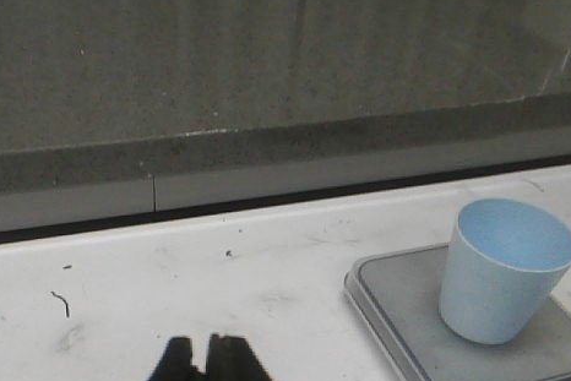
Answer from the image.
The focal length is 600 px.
Width across the cup, please.
Answer: 3 in.
If I'm looking through this camera, how far away is the cup?
Answer: 16 in.
Can u tell how long the cup is
Answer: 4 in.
